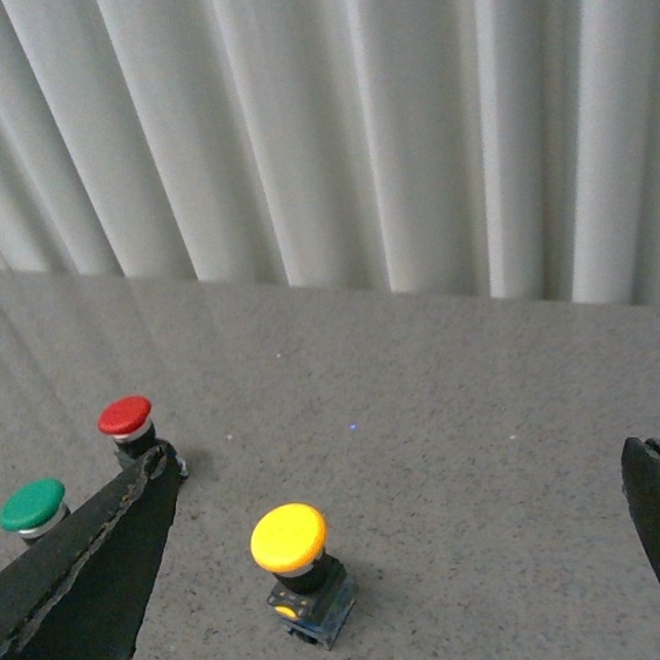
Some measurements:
Prompt: Which side of the yellow cap seen at [289, 535], right or left, should a spoon go if it must sit between the yellow cap seen at [289, 535] and the red button seen at [127, 413] in the picture?
Response: left

Prompt: To get the red button seen at [127, 413] out of the picture by the longest sideways route, do I slide it right or left?
Response: right

Prompt: If crop_x is updated from the yellow cap seen at [289, 535]'s center x to the green button seen at [32, 505]'s center x, does the crop move toward the left or right?
Response: left

Prompt: If you push the green button seen at [32, 505] sideways from its left side, as seen from the camera, does it move away from the gripper or toward the gripper?
Response: toward the gripper

